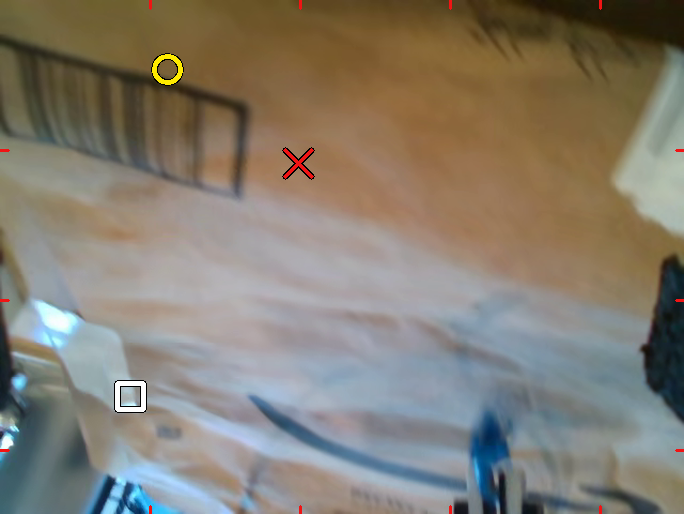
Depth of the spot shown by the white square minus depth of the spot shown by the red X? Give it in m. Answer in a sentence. Depth-wise, the spot shown by the white square exceeds the spot shown by the red X by 0.264 meters.
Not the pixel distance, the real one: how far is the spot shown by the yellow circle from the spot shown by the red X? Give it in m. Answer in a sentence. The spot shown by the yellow circle and the spot shown by the red X sit about 0.043 meters from each other.
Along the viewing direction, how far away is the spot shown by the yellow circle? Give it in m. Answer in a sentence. The scene depth at the spot shown by the yellow circle is 0.169 meters.
